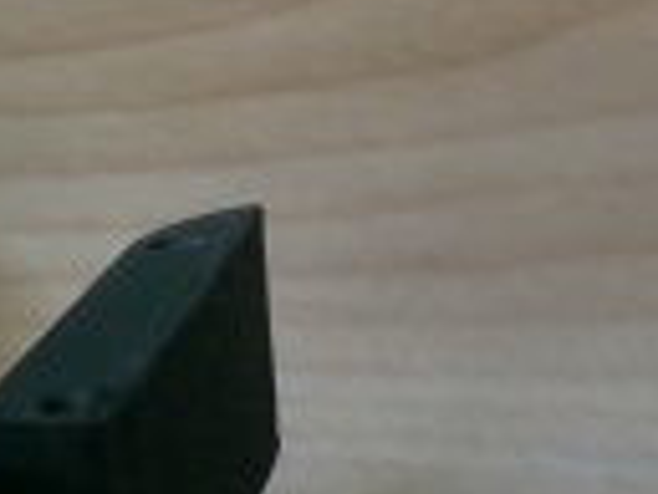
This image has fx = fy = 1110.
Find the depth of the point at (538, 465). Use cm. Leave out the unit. 11.7
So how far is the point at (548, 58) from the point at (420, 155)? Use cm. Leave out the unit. 2.2
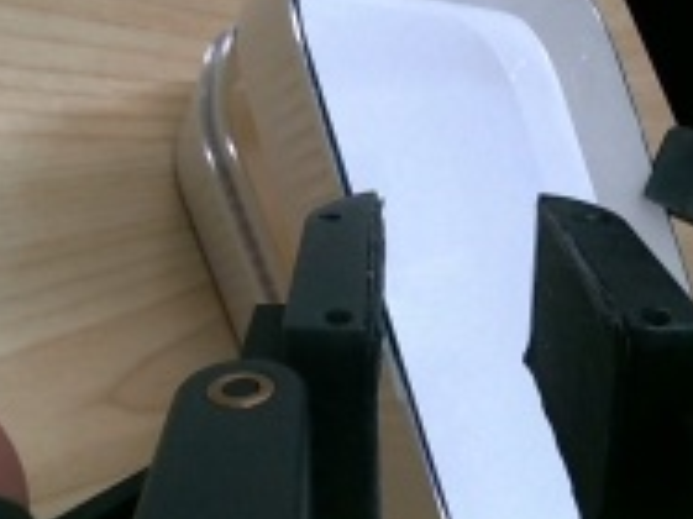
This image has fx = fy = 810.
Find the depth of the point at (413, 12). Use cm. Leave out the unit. 20.3
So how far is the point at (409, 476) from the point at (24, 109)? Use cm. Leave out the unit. 9.4
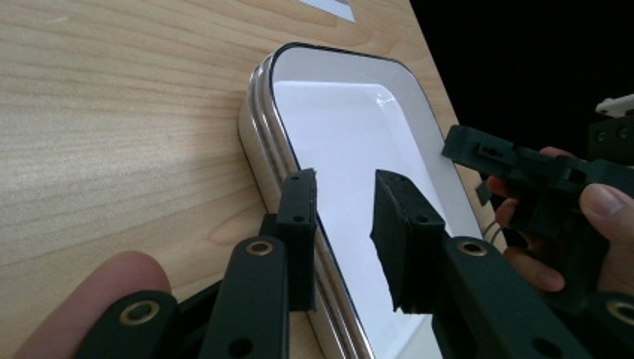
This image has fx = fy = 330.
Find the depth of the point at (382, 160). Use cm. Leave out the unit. 20.5
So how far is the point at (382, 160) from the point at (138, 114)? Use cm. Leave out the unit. 14.0
